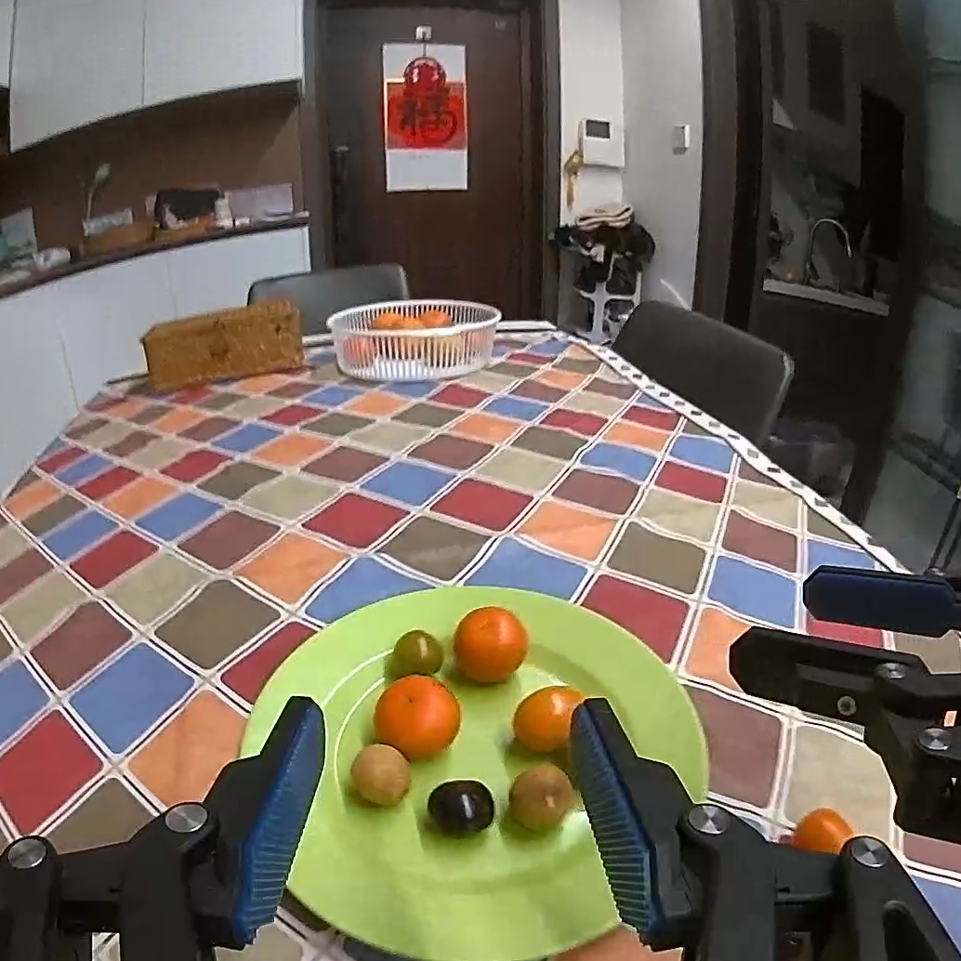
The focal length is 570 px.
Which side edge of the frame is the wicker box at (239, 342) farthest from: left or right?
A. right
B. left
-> A
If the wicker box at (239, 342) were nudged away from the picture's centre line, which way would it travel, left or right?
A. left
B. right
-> A
